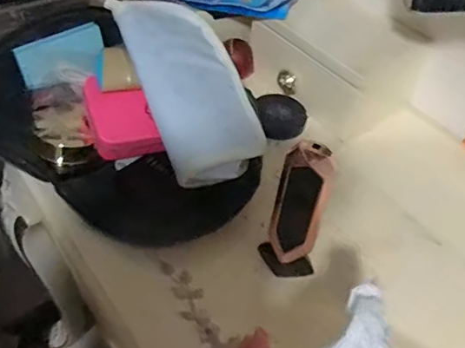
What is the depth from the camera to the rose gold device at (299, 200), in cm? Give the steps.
Edge pixels: (309, 140), (282, 278)
Real span across the view ≈ 11.6 cm
Apparent span = √((309 - 282)² + (278 - 140)²) = 141 px
Focal length ≈ 510 px
Distance from the camera = focal length × real span / apparent span = 510 × 11.6 / 141 = 42.0 cm
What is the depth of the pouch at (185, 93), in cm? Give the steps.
Edge pixels: (155, 1), (231, 179)
Real span across the view ≈ 19.6 cm
Apparent span = √((231 - 155)² + (179 - 1)²) = 194 px
Distance from the camera = focal length × real span / apparent span = 510 × 19.6 / 194 = 51.5 cm
